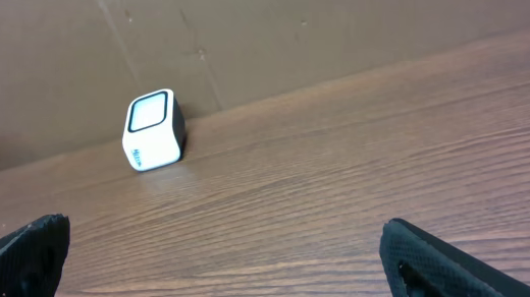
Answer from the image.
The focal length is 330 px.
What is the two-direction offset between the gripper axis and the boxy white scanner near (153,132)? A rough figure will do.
left 115 millimeters, down 174 millimeters
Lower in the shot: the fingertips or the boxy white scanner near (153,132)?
the fingertips
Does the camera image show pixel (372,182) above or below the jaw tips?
above
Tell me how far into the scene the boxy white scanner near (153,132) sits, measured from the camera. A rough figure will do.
522 millimeters
